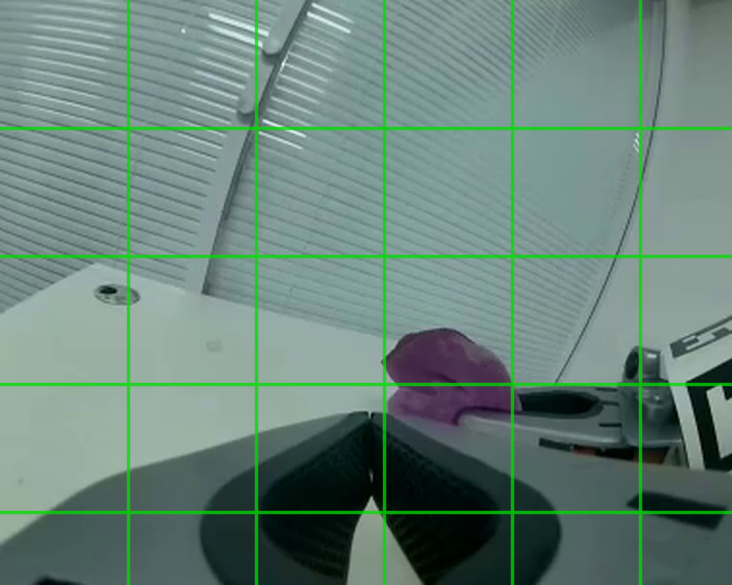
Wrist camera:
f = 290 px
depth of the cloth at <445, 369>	200 millimeters
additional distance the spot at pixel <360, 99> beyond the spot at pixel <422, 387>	254 millimeters
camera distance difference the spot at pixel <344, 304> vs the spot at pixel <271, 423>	314 millimeters
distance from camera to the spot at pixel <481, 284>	678 millimeters
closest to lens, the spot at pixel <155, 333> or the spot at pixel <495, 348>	the spot at pixel <155, 333>
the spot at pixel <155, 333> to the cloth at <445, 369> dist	358 millimeters
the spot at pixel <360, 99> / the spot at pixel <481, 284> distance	492 millimeters
